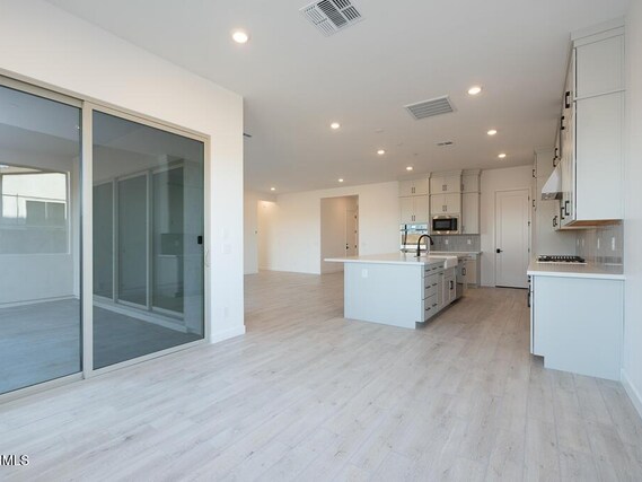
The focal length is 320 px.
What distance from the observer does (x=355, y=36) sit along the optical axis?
9.39 ft

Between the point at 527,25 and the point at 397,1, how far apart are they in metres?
1.19

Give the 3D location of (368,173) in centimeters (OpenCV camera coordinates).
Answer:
(122, -177, 845)

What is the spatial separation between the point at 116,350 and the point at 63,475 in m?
1.44

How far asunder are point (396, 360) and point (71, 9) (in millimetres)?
4093

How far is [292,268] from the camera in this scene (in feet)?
37.7

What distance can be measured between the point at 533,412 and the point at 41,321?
3.72 m

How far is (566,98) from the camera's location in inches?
135

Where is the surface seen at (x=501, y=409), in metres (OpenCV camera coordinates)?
(1.25, 1.17, 2.30)

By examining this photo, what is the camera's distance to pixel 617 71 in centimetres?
271

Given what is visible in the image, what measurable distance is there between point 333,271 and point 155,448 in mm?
9555

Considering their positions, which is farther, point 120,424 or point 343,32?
point 343,32

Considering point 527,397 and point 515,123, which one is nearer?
point 527,397

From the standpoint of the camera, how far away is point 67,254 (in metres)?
2.59

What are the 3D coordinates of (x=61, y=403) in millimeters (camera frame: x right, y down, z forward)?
(-1875, 1173, 2235)

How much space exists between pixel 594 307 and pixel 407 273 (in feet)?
6.29

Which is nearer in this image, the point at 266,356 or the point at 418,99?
the point at 266,356

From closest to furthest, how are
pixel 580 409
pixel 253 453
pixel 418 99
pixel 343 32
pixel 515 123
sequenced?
pixel 253 453 → pixel 580 409 → pixel 343 32 → pixel 418 99 → pixel 515 123

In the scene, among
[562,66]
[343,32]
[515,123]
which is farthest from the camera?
[515,123]

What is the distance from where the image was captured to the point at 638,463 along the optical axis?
69.9 inches

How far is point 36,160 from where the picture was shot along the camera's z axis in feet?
8.04

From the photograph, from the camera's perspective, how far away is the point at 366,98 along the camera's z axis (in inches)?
161

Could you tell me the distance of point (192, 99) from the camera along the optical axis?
3424 mm
